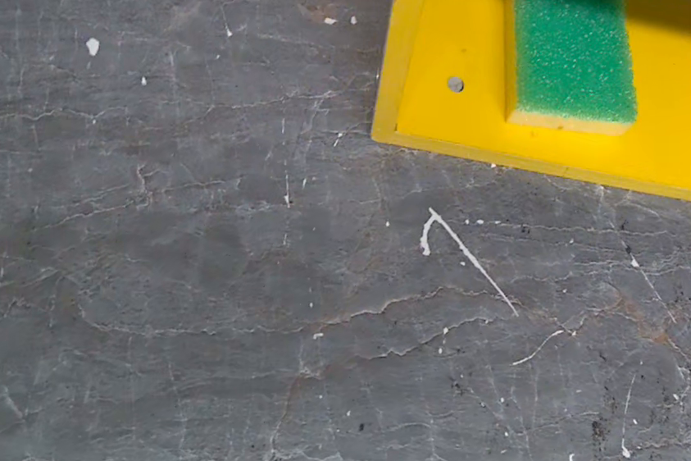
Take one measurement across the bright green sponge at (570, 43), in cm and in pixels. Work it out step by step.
Actual size ≈ 7.0 cm
Endpoints: (509, 43), (628, 43)
Size in the image = 628 − 509 = 119 px
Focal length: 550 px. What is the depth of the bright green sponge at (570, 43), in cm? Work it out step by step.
Depth = focal length × actual size / size in the image = 550 × 7.0 / 119 = 32.4 cm
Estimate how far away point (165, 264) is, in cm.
26.5
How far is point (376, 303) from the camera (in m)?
0.28
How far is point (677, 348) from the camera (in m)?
0.29
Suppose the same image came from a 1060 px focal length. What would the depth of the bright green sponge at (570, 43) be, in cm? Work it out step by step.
Depth = focal length × actual size / size in the image = 1060 × 7.0 / 119 = 62.4 cm
